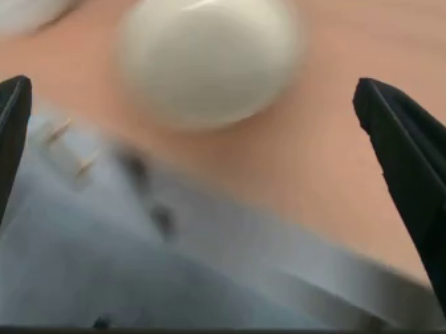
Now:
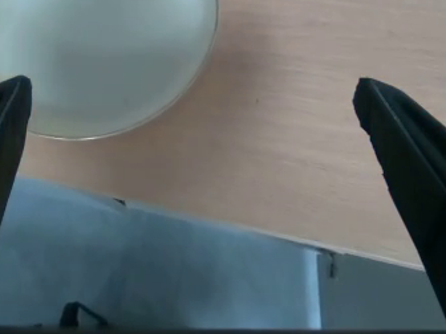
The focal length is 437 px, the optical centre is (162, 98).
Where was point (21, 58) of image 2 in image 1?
[151, 68]
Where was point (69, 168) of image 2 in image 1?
[166, 150]
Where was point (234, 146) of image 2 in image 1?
[291, 161]
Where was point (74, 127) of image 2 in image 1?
[179, 120]
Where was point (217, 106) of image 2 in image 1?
[284, 130]
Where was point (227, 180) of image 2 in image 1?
[281, 184]
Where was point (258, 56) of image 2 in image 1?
[323, 101]
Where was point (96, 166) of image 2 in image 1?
[186, 153]
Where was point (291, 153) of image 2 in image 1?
[334, 174]
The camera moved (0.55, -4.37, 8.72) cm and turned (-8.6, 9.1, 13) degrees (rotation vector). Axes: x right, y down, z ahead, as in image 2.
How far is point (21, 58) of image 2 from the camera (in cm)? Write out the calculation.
Match in image 1: (151, 68)
Lens distortion: small
Corrected for the turn = (151, 68) rotated by (8.6, -9.1, -13) degrees = (66, 12)
Disparity in y = 12 - 58 = -46 px
Pixels from centre = 12 - 98 = -86 px
Depth = (focal length * move down - pixels from centre * move ahead) / disparity = (437 * (-4.37) - (-86) * 8.72) / (-46) = (-1909.69 - (-749.92)) / (-46) = -1159.77 / (-46) = 25.2 cm
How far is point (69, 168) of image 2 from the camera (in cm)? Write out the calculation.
Match in image 1: (166, 150)
Lens distortion: small
Corrected for the turn = (166, 150) rotated by (8.6, -9.1, -13) degrees = (101, 90)
Disparity in y = 90 - 168 = -78 px
Pixels from centre = 90 - 98 = -8 px
Depth = (focal length * move down - pixels from centre * move ahead) / disparity = (437 * (-4.37) - (-8) * 8.72) / (-78) = (-1909.69 - (-69.76)) / (-78) = -1839.93 / (-78) = 23.6 cm
